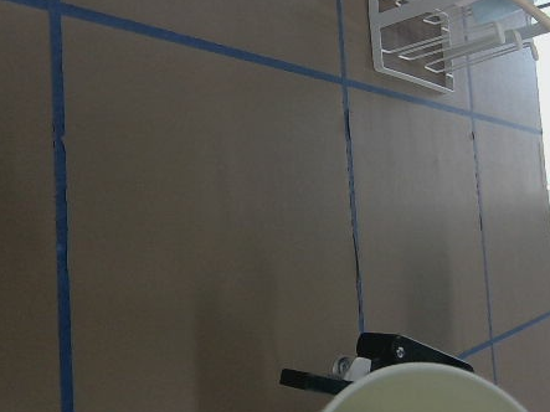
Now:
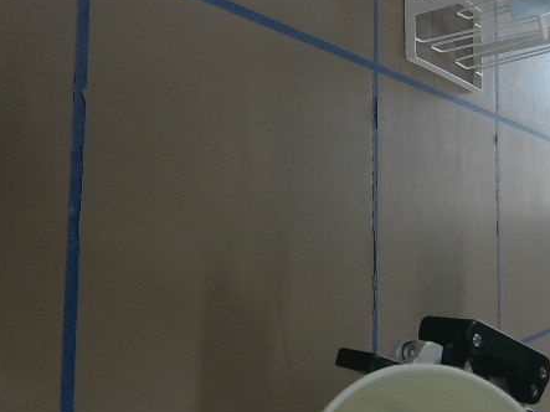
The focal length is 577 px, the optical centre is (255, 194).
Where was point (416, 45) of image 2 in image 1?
[383, 56]
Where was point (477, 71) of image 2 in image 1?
[448, 73]
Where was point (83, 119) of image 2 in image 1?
[64, 164]
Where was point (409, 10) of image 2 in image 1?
[373, 24]
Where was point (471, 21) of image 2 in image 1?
[438, 26]
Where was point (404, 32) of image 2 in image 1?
[370, 46]
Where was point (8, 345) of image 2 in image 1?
[9, 378]
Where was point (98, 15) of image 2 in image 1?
[71, 67]
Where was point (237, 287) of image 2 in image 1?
[223, 304]
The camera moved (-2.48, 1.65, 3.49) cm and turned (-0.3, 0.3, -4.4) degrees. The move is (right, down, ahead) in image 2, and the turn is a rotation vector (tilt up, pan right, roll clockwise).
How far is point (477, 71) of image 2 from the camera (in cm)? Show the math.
Same point in image 1: (448, 73)
Lens distortion: small
Corrected for the turn = (448, 73) rotated by (0.3, -0.3, 4.4) degrees = (454, 85)
Shift in x = 454 - 477 = -23 px
Pixels from centre = 454 - 255 = 199 px
Depth = (focal length * move right - pixels from centre * move ahead) / shift = (577 * (-2.48) - 199 * 3.49) / (-23) = (-1430.96 - 694.51) / (-23) = -2125.47 / (-23) = 92.4 cm
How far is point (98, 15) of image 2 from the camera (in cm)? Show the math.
Same point in image 1: (71, 67)
Lens distortion: small
Corrected for the turn = (71, 67) rotated by (0.3, -0.3, 4.4) degrees = (78, 50)
Shift in y = 50 - 15 = 35 px
Pixels from centre = 50 - 194 = -144 px
Depth = (focal length * move down - pixels from centre * move ahead) / shift = (577 * 1.65 - (-144) * 3.49) / 35 = (952.05 - (-502.56)) / 35 = 1454.61 / 35 = 41.6 cm
